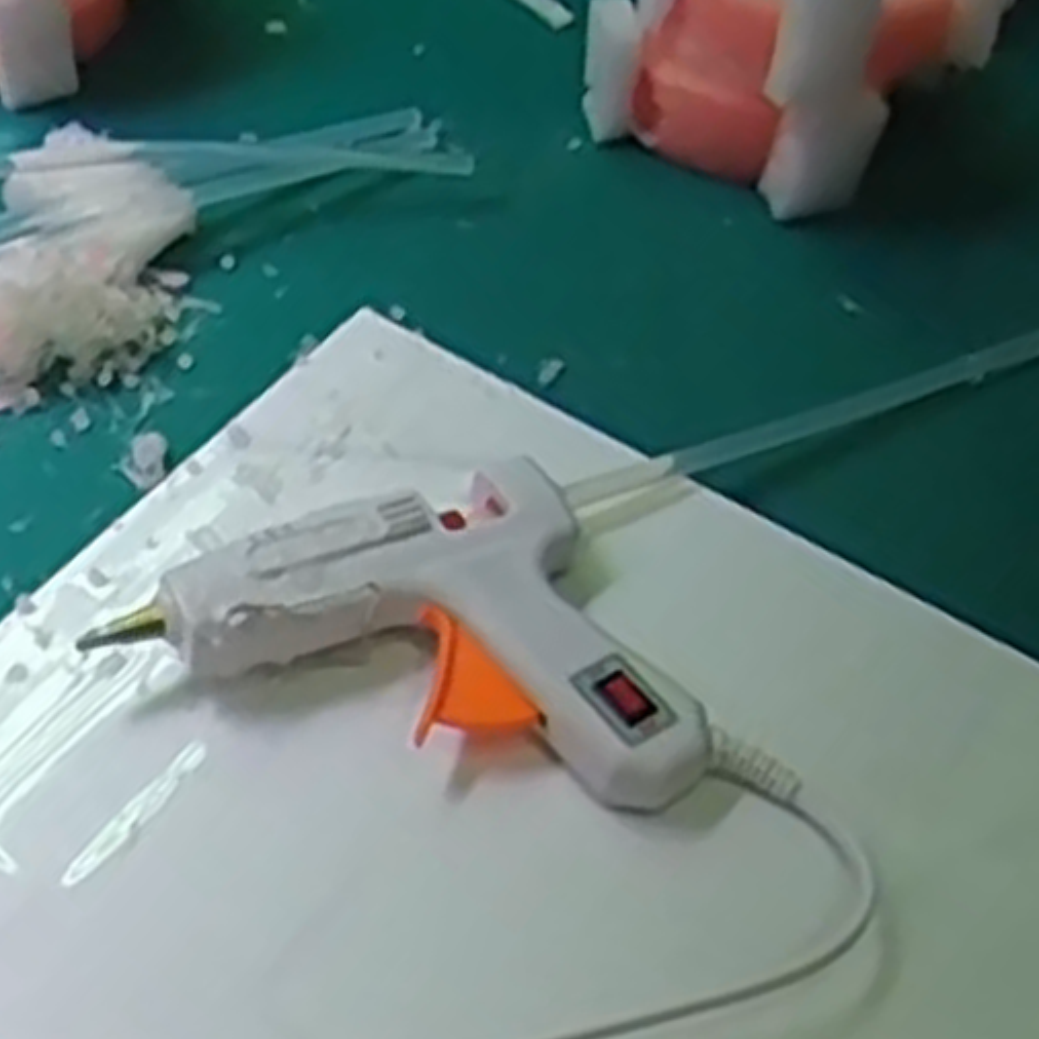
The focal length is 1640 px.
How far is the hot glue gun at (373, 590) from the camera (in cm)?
45.2
